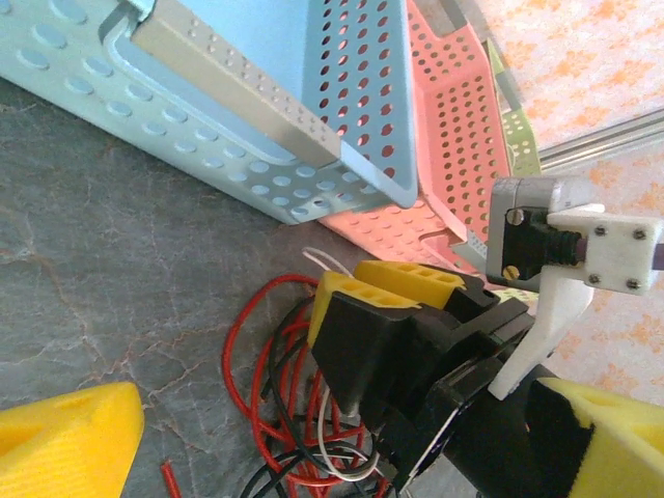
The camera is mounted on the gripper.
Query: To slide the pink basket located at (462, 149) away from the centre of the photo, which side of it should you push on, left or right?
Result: left
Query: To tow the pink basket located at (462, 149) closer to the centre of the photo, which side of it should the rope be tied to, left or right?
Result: left
